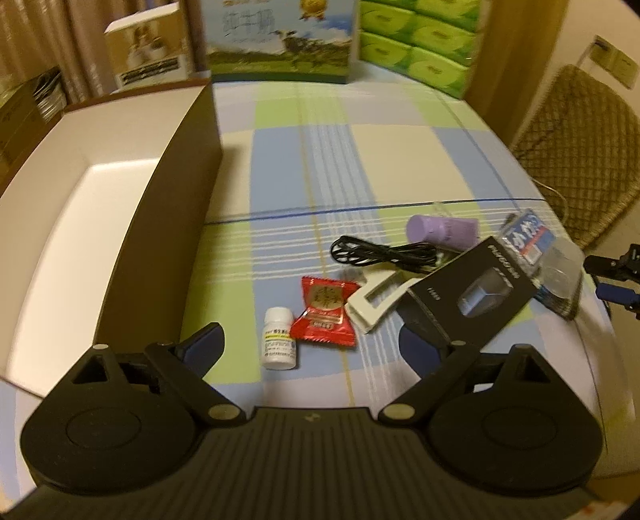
the purple cylinder at (440, 230) observed depth	25.7 cm
front-most of the white pill bottle at (280, 344), the open cardboard box at (100, 240)	the white pill bottle
the small box at (152, 52) / the black box at (472, 296) distance	57.5 cm
the white clip at (376, 300) depth value	25.7 cm
the red sachet at (324, 316) camera distance	23.0 cm
the checked tablecloth at (400, 160) depth from viewpoint	38.8 cm
point (167, 274) depth estimate	21.7 cm
measured depth of point (189, 264)	27.1 cm
